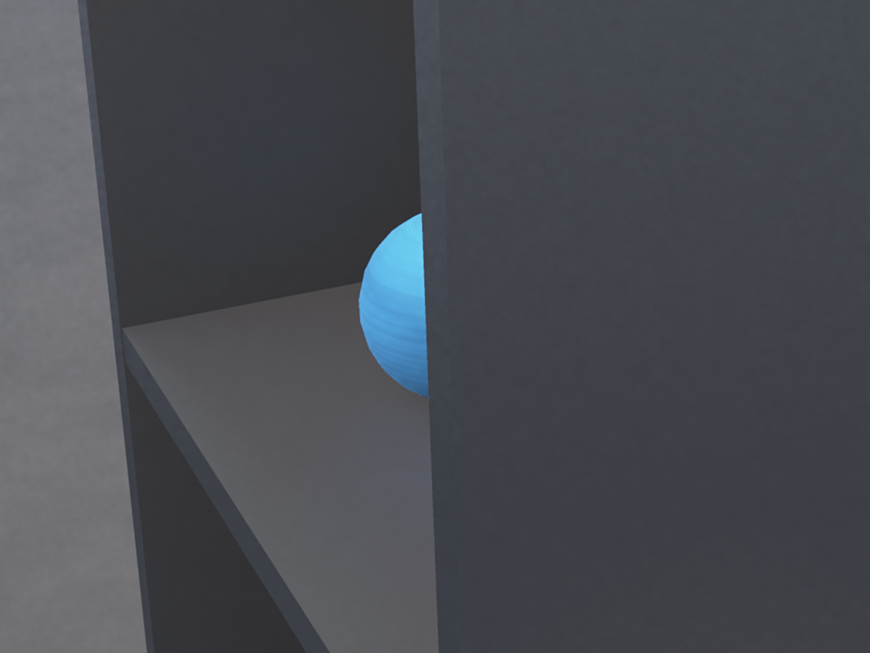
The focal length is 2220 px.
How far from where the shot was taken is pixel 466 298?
402 mm

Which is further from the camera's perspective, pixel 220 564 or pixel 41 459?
pixel 41 459

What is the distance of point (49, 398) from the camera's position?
118.8 centimetres

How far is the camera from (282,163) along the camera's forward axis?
69.6cm

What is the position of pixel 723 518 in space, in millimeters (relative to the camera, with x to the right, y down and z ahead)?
(58, 38, 445)

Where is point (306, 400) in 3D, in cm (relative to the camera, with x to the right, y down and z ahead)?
(-3.8, 2.2, 64.9)

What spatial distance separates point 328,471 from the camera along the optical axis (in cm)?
61.0

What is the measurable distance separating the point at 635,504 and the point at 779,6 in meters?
0.101

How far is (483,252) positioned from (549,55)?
38 mm

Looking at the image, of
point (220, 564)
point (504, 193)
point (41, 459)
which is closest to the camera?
point (504, 193)

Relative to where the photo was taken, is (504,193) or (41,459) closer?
(504,193)

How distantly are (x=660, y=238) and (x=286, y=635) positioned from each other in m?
0.387

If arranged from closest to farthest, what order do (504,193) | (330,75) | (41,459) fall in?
(504,193)
(330,75)
(41,459)

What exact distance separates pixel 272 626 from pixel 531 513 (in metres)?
0.352

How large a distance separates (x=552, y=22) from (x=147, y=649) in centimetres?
42.5

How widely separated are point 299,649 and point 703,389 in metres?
0.369

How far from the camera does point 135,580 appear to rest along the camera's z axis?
101.9 cm

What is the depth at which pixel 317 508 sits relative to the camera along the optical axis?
593 millimetres

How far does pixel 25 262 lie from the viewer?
4.441ft

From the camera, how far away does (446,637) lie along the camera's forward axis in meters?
0.440

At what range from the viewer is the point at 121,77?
2.183 ft

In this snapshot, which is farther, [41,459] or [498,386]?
[41,459]

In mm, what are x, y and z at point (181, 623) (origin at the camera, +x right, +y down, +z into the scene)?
(-85, 100, 749)
